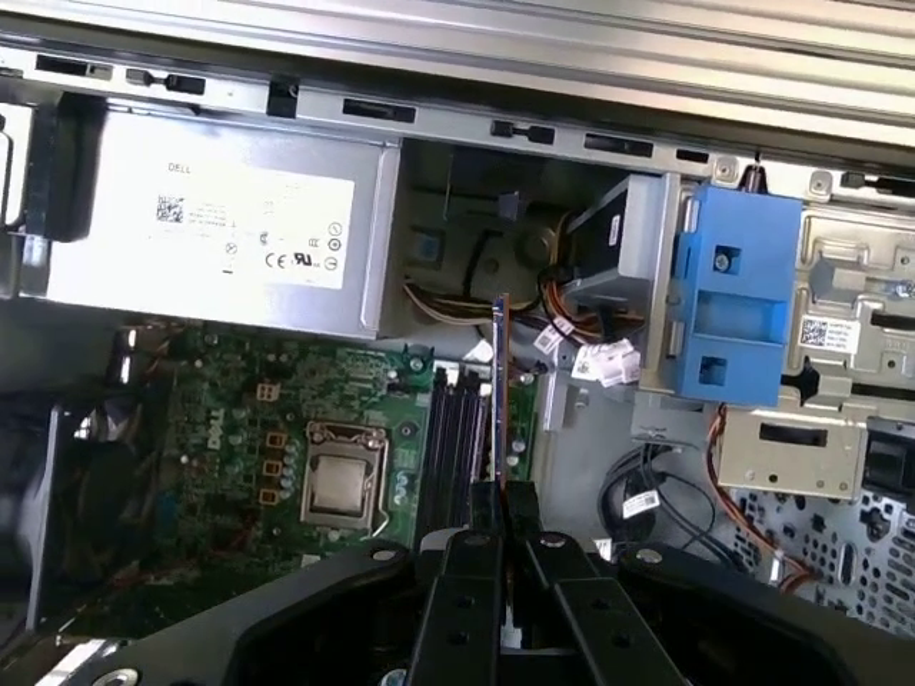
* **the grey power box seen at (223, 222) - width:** 76 millimeters.
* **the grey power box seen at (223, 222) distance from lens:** 219 millimeters.
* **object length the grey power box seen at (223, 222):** 115 millimeters.
